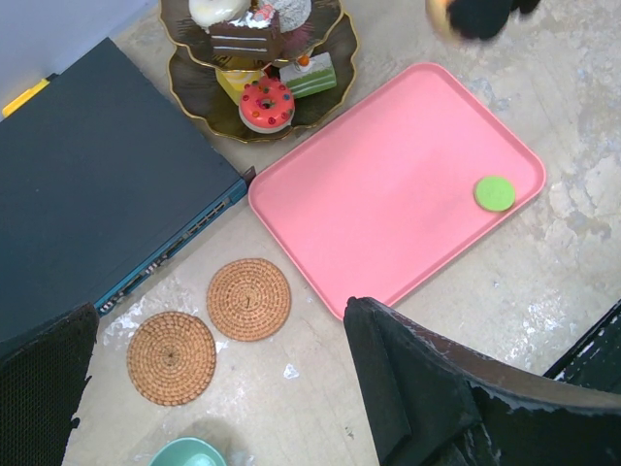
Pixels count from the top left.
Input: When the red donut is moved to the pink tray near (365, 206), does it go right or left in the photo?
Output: right
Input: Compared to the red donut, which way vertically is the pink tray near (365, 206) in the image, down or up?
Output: down
